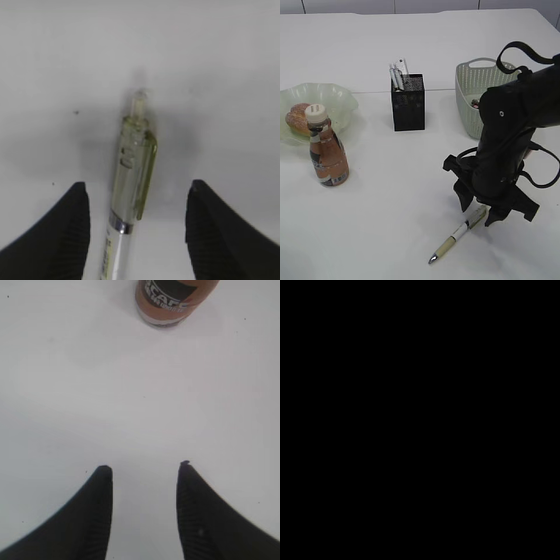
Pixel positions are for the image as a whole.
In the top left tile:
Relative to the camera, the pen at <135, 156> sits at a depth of 127 millimetres.
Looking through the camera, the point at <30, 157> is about 140 millimetres away.
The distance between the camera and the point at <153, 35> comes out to 116 millimetres.
